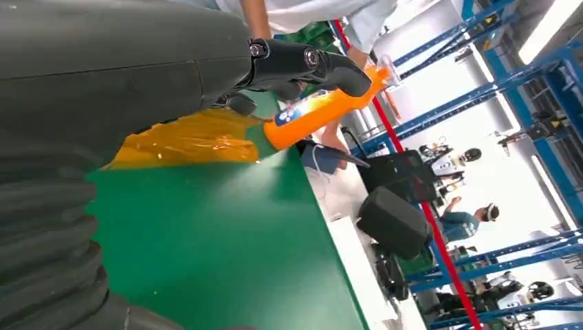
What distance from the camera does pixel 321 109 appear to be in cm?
62.1
